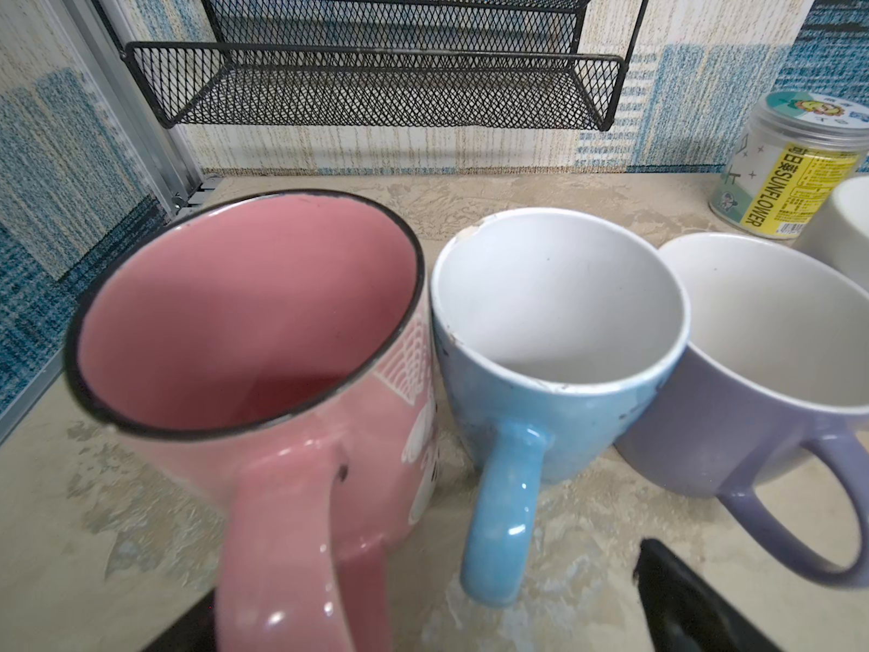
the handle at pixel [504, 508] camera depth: 9.2 centimetres
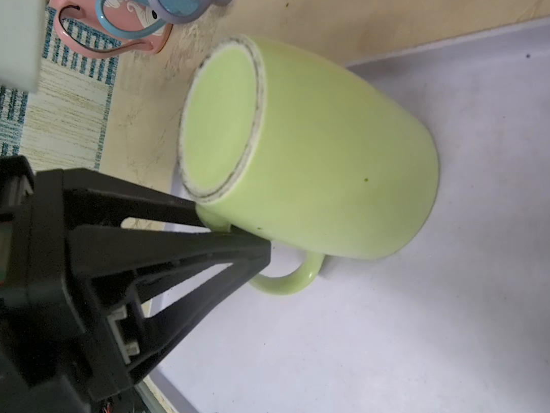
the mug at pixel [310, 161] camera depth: 12.2 centimetres
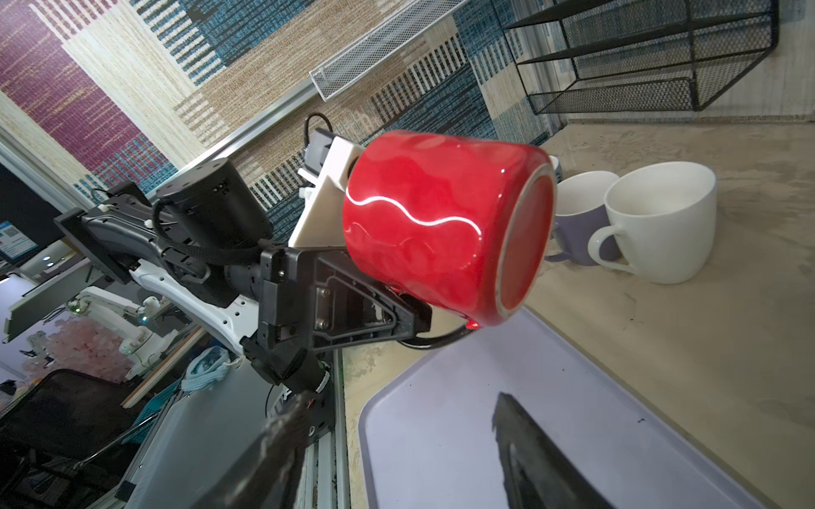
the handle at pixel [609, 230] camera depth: 28.9 centimetres
